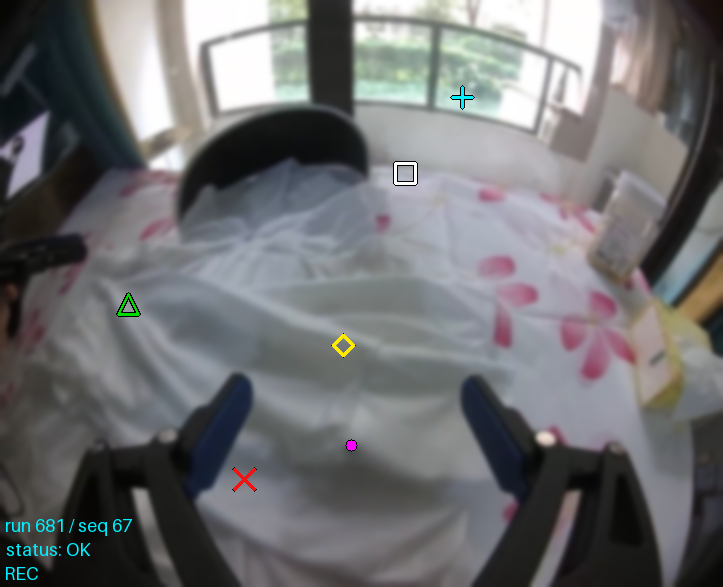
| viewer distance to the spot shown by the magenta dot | 0.128 m |
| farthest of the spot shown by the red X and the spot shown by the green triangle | the spot shown by the green triangle |
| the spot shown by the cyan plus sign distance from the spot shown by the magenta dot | 1.938 m |
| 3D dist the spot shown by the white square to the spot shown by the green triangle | 0.351 m |
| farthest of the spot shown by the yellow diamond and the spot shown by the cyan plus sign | the spot shown by the cyan plus sign |
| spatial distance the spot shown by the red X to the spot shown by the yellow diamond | 0.097 m |
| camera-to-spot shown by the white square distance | 0.351 m |
